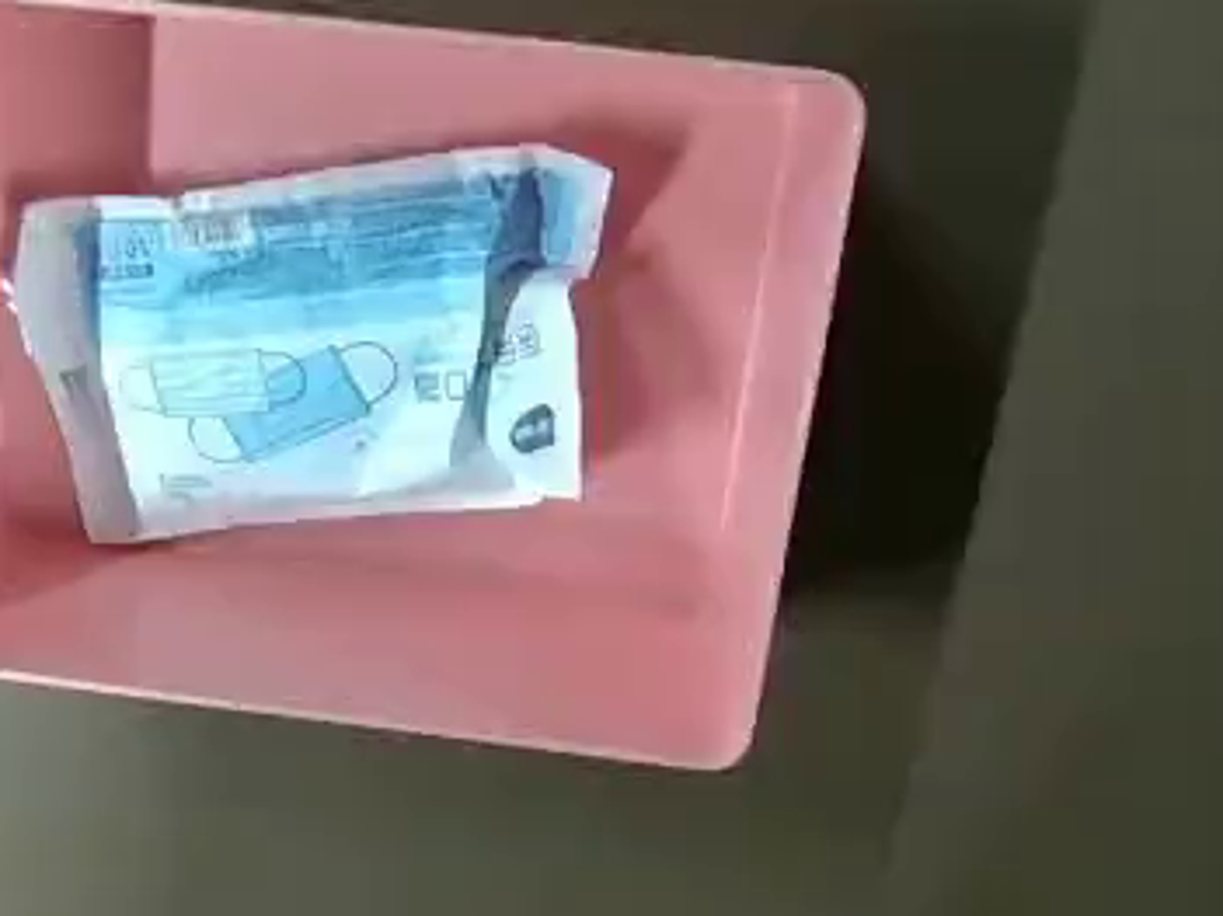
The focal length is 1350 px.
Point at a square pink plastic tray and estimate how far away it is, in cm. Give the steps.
Pixel: (343, 712)
Edges: (267, 713), (340, 24)
Size in the image = √((340 − 267)² + (713 − 24)²) = 693 px
Physical size ≈ 25.2 cm
Distance = focal length × physical size / size in the image = 1350 × 25.2 / 693 = 49.1 cm
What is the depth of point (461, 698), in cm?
49.6
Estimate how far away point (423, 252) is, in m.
0.495
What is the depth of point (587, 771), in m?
0.604
